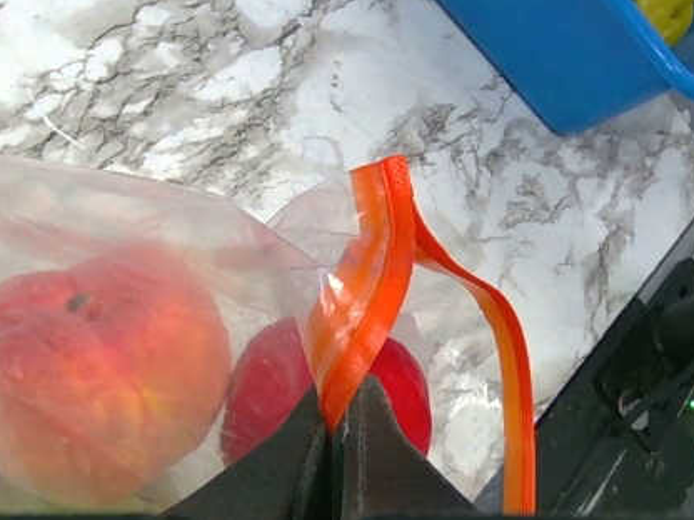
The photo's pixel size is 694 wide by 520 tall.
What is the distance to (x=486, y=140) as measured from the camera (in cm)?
55.3

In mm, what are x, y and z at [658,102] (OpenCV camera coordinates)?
(312, -157, 716)

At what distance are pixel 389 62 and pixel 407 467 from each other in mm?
468

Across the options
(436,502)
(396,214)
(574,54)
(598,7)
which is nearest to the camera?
(436,502)

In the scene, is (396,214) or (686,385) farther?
(686,385)

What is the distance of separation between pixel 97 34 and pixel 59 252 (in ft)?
0.463

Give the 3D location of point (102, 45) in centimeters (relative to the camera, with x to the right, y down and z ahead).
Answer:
(-13.4, -11.8, 41.1)

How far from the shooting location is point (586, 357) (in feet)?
1.718

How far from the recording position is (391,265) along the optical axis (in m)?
0.148

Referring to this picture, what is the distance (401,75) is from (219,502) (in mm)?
480

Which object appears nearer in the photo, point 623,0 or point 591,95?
point 623,0

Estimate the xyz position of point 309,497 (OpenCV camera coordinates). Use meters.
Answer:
(-0.004, 0.028, 0.083)

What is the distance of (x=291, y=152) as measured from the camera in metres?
0.451

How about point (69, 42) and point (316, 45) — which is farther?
point (316, 45)

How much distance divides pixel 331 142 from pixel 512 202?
15.6cm

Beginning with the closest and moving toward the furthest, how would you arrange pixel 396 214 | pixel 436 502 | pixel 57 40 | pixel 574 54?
pixel 436 502 < pixel 396 214 < pixel 57 40 < pixel 574 54

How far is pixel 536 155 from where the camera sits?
1.896 feet

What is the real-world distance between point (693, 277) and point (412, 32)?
323mm

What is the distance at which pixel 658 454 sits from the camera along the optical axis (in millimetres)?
514

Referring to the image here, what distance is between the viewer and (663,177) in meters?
0.669

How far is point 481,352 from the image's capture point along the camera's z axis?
0.469 metres

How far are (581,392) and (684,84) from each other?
0.224 metres

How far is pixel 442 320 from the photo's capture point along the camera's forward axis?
0.462 metres
